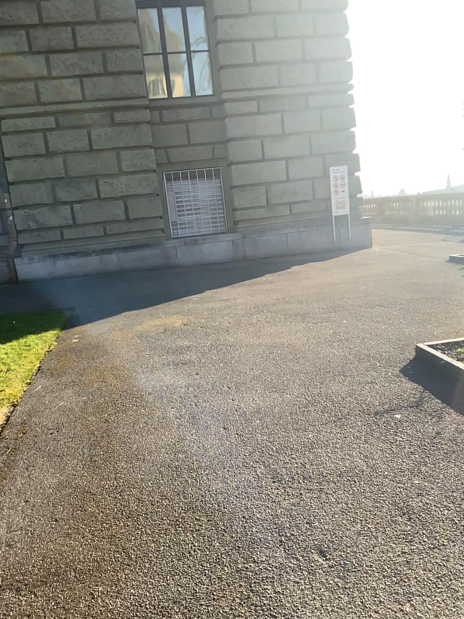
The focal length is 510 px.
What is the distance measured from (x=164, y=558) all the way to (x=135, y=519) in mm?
319

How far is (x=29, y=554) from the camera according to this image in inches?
87.8

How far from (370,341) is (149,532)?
288 centimetres

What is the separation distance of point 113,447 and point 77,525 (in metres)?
0.71

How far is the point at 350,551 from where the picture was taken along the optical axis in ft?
6.78

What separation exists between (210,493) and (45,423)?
152 centimetres

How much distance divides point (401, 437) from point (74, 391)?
2.47 metres

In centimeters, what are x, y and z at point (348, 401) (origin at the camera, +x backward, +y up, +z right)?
(-342, -66, 78)

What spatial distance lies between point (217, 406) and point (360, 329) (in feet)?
6.60

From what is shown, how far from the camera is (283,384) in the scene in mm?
3801

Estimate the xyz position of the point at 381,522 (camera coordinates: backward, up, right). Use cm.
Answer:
(-222, -95, 65)

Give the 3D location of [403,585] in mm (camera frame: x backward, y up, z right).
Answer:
(-1874, -1032, 631)

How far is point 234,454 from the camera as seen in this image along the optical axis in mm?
2881

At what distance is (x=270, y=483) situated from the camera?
257cm

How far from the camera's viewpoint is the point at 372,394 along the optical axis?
351 centimetres

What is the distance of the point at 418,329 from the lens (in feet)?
15.8

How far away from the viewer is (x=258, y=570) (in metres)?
2.02

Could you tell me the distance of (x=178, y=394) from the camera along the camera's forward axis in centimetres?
379
